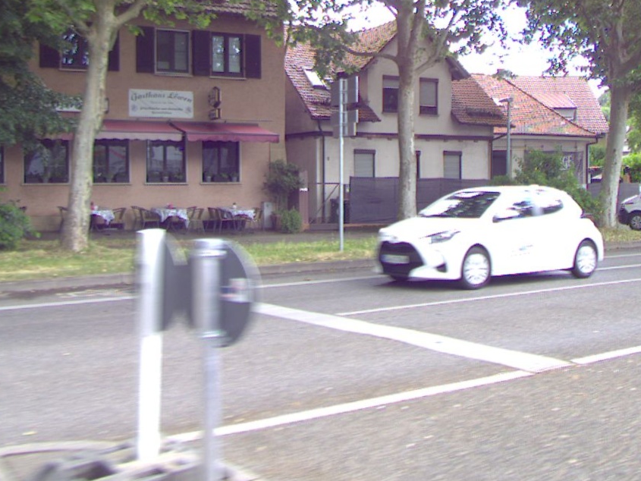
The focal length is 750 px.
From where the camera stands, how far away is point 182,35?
22.6 meters

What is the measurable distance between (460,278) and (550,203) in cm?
225

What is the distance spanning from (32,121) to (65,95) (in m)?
1.13

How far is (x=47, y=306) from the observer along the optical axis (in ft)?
30.7

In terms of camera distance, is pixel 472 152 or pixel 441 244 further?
pixel 472 152

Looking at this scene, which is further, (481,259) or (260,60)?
(260,60)

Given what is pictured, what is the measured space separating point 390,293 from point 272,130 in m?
12.4

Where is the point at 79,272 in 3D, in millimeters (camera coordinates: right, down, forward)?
(-3765, 472, 11553)

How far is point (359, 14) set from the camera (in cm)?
1994

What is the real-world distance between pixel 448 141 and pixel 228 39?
31.4ft

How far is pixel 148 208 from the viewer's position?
22079 millimetres

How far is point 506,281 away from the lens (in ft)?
37.2

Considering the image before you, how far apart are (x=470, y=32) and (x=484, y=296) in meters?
14.5

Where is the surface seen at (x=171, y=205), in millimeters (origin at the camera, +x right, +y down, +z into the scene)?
(-4227, -941, 20954)

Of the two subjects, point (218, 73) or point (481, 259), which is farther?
point (218, 73)

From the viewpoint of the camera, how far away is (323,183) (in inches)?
1011

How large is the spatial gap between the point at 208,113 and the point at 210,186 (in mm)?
2179

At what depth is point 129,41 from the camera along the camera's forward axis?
71.3ft

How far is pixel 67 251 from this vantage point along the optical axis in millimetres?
13795

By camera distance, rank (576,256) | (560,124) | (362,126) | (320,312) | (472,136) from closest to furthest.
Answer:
(320,312), (576,256), (362,126), (472,136), (560,124)

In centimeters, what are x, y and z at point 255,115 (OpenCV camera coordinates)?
(-211, -387, 2374)

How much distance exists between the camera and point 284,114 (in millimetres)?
26964

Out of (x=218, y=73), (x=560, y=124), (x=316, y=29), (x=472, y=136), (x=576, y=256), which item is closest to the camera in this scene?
(x=576, y=256)
